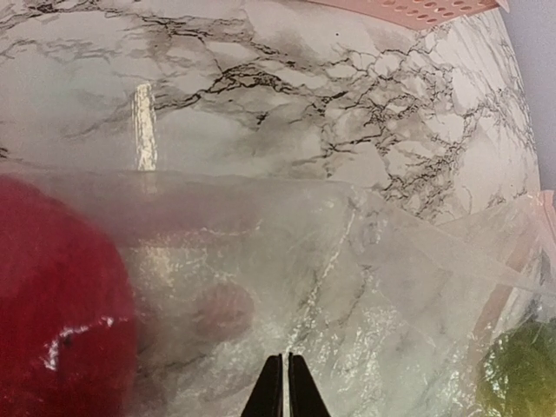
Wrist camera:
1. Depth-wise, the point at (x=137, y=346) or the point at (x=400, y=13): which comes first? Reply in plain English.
That would be the point at (x=137, y=346).
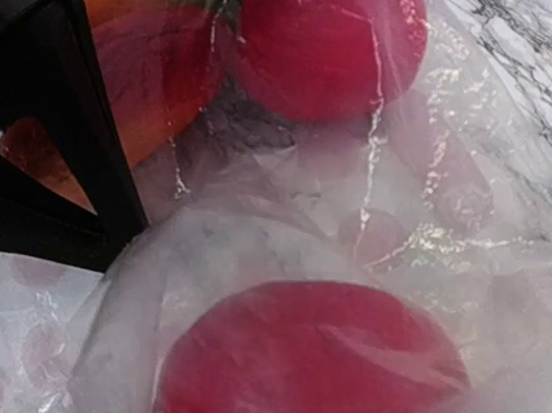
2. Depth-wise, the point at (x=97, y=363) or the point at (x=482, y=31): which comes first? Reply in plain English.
That would be the point at (x=97, y=363).
